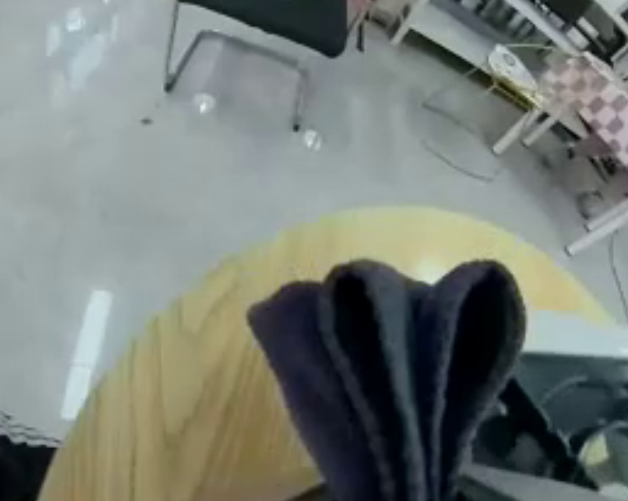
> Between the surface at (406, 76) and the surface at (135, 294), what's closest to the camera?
surface at (135, 294)
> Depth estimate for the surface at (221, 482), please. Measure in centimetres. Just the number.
15.5
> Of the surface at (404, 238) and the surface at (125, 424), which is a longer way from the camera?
surface at (404, 238)
